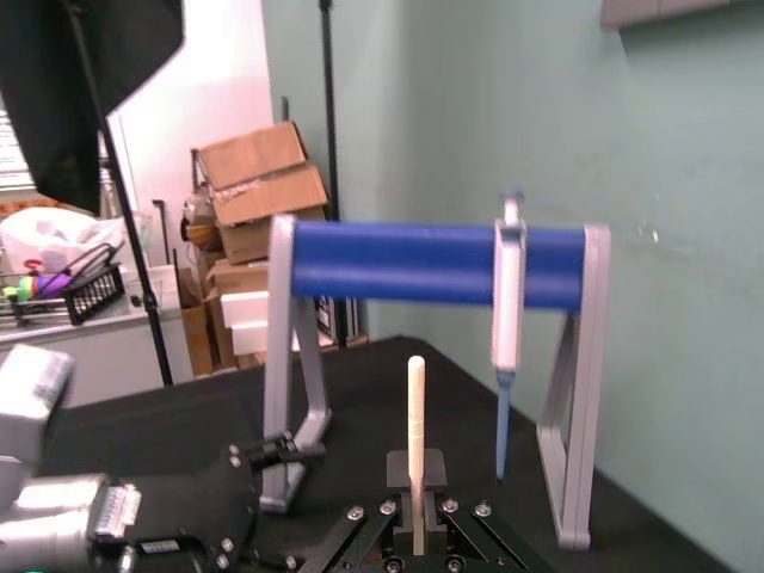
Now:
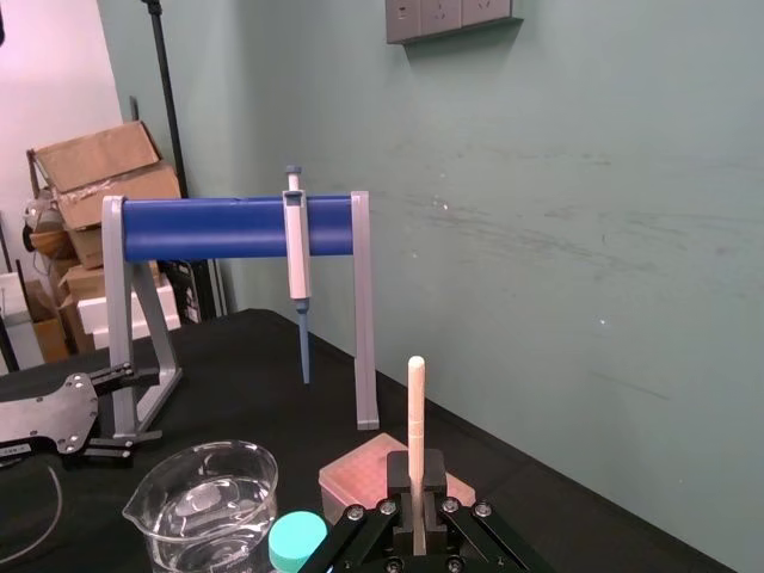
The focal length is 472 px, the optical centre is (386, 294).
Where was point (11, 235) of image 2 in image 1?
[171, 224]
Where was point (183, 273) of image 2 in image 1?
hidden
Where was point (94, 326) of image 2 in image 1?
[234, 321]
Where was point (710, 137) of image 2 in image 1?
out of view
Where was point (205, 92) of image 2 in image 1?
[358, 91]
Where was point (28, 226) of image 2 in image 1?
[185, 218]
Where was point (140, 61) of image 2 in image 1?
[295, 61]
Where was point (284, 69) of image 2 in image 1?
[451, 66]
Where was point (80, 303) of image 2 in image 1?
[223, 298]
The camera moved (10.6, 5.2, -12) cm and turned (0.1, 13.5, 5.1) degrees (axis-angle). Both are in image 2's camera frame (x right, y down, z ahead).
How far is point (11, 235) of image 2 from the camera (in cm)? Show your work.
Match in image 1: (171, 224)
Lens distortion: small
Without the rotation = (171, 224) rotated by (-0.1, -13.5, -5.1) degrees = (11, 242)
Disparity in y = 242 - 235 = 7 px, too small to triangulate
Depth by eye: about 220.9 cm
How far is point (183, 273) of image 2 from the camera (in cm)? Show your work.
Match in image 1: hidden, so can't triangulate
Depth by eye: about 173.2 cm
